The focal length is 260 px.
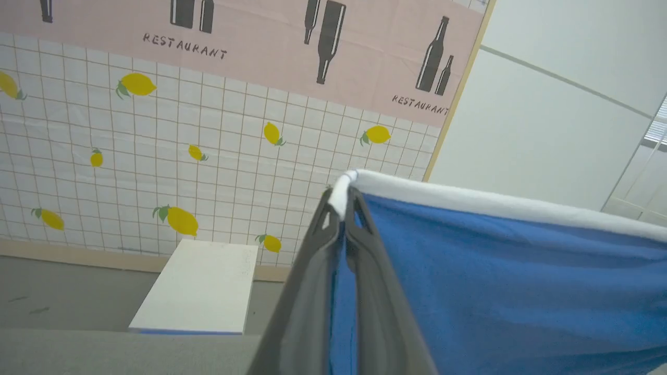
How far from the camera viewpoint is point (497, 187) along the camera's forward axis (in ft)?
3.517

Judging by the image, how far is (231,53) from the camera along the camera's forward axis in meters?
0.566

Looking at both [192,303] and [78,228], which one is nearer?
[192,303]

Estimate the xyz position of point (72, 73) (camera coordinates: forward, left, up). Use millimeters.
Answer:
(526, 561, 226)

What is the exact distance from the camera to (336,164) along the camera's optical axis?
0.714 meters

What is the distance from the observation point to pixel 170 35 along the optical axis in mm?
533

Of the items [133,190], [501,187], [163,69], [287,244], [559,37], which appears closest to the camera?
[163,69]

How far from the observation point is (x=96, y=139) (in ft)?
1.925

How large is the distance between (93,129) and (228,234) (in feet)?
1.359

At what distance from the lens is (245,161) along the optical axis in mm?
668

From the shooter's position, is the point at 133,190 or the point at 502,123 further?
the point at 502,123

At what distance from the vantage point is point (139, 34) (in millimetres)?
521

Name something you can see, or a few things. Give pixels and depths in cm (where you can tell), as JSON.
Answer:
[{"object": "tiled backdrop", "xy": [209, 157], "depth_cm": 64.8}, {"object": "white box", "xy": [201, 286], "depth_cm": 60.2}, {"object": "garment", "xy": [495, 276]}]

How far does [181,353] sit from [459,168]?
102.4 centimetres

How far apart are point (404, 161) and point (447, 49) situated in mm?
311

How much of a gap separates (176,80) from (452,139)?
89.2 cm

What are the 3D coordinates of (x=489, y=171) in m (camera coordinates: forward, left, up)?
(1.035, -0.651, 0.028)

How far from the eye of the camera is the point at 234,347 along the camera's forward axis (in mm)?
298
